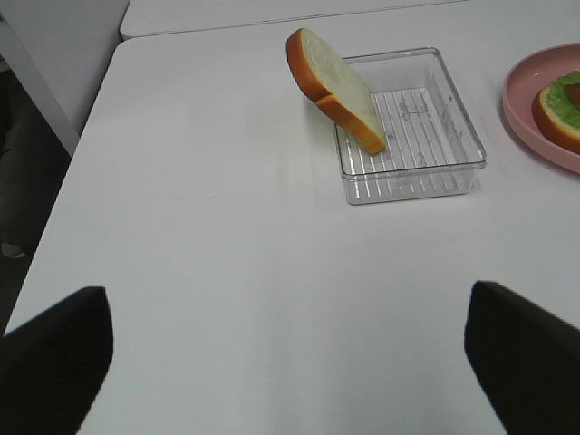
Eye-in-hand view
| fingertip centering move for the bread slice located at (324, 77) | Right by 4.0 cm / up by 2.7 cm. |
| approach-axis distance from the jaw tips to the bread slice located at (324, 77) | 34.4 cm. |
